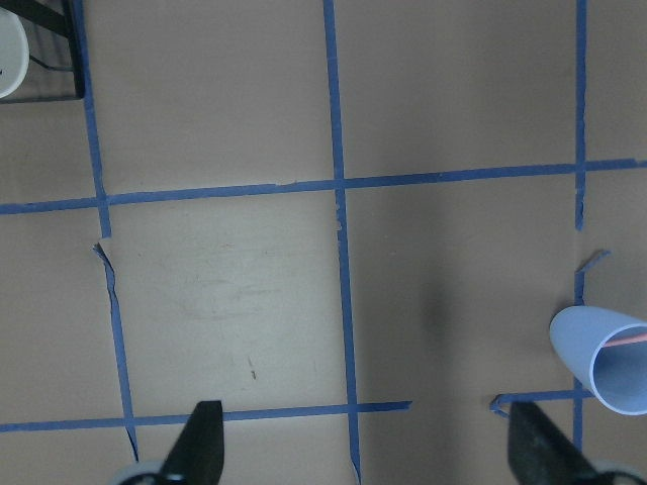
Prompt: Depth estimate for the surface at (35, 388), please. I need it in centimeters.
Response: 50.7

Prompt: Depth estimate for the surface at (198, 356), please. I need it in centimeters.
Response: 50.1

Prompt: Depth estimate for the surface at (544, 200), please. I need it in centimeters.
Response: 47.5

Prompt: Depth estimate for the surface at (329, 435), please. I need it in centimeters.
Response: 51.3

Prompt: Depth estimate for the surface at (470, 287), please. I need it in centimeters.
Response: 48.9

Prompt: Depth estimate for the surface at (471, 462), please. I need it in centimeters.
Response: 51.6

